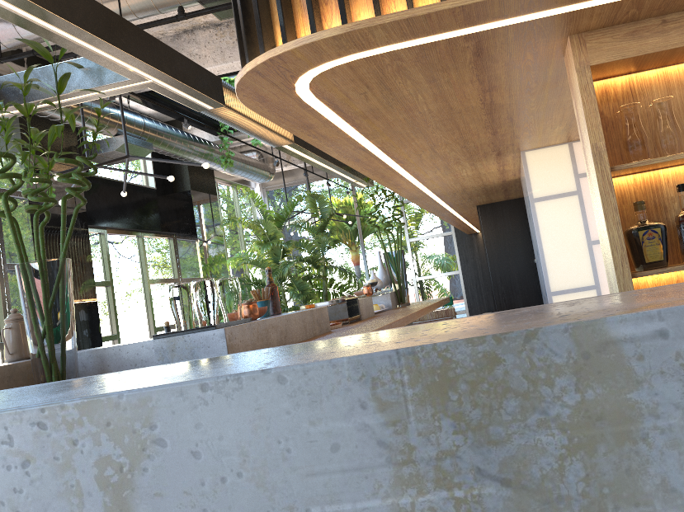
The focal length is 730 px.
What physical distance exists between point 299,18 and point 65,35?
0.88 meters

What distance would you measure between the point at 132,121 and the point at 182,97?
5572mm

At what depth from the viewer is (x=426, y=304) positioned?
6.23 meters

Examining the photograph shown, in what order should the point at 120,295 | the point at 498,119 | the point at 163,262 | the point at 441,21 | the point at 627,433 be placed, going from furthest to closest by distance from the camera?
the point at 163,262
the point at 120,295
the point at 498,119
the point at 441,21
the point at 627,433

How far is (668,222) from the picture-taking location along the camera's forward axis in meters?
2.66

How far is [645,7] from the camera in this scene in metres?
2.34

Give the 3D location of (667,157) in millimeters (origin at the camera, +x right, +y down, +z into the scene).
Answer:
(1127, -343, 2461)

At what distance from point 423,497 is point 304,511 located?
11cm

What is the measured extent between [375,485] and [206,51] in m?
8.09

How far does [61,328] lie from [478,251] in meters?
12.3

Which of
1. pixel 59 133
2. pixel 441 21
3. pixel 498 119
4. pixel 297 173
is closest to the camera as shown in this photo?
pixel 441 21

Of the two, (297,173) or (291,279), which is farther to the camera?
(297,173)

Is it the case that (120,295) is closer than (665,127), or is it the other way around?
(665,127)

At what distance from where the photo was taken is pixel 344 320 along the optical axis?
495 cm

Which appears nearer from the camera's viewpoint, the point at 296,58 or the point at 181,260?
the point at 296,58

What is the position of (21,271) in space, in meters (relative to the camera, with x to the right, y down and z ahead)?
(-1.21, 0.06, 2.86)

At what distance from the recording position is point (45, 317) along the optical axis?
2.85 metres

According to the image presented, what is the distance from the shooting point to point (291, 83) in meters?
2.61

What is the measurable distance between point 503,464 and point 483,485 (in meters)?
0.02

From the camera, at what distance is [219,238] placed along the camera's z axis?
12548 mm

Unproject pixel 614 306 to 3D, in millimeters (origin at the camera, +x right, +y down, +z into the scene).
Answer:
(259, 48, 686)

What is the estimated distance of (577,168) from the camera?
489cm

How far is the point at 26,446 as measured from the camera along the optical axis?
2.34 ft
